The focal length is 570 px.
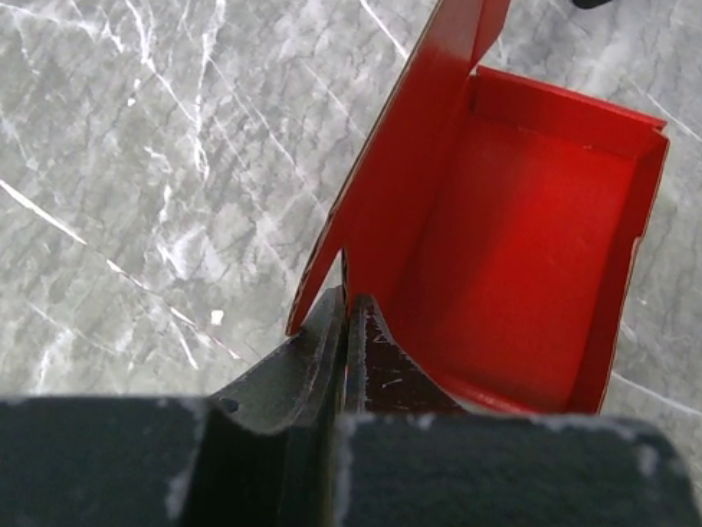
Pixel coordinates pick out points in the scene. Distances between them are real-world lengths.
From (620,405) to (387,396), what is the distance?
17.2 cm

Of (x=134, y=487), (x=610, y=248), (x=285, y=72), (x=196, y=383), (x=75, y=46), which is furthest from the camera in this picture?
(x=75, y=46)

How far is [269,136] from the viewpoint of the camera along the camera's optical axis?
268 mm

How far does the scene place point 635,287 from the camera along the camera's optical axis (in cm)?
22.7

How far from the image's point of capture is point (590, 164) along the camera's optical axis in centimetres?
23.6

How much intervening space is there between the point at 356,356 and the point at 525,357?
0.136 metres

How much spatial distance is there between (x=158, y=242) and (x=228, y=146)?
5.5 centimetres

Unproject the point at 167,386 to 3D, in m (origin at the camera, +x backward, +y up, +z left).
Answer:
(-0.246, -0.052, 0.078)

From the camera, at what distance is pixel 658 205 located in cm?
23.3

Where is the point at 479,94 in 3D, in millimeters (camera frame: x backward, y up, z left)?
(-239, 73, -56)

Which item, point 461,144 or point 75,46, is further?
point 75,46

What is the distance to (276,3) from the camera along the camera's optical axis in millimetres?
285

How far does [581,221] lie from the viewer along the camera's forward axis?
9.02 inches

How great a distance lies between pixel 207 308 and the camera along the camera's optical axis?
251mm

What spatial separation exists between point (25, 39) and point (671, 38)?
1.080 feet

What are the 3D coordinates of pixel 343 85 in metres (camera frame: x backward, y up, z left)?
(-0.268, 0.086, 0.004)

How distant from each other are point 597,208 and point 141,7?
0.251m

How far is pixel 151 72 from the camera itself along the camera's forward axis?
286mm

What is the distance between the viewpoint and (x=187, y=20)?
290 mm

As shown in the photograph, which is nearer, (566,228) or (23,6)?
(566,228)

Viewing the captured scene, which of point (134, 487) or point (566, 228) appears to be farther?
point (566, 228)

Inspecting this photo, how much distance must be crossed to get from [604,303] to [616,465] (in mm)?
200

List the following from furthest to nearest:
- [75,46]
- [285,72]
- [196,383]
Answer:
1. [75,46]
2. [285,72]
3. [196,383]
